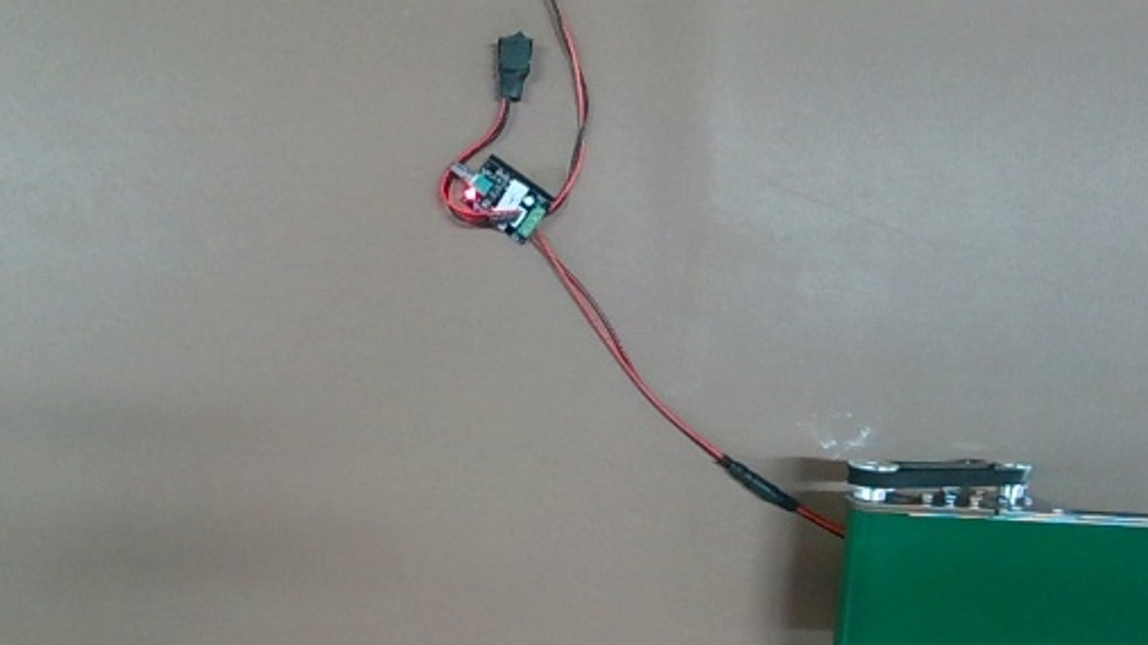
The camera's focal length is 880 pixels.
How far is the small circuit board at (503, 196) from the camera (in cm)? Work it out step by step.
Physical size ≈ 5.3 cm
Edges: (469, 172), (539, 222)
Size in the image = sqrt((539 - 469)^2 + (222 - 172)^2) = 86 px
Distance from the camera = focal length * physical size / size in the image = 880 * 5.3 / 86 = 54.2 cm
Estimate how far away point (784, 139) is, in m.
0.548
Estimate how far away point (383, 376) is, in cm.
57.3
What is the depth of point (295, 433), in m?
0.579
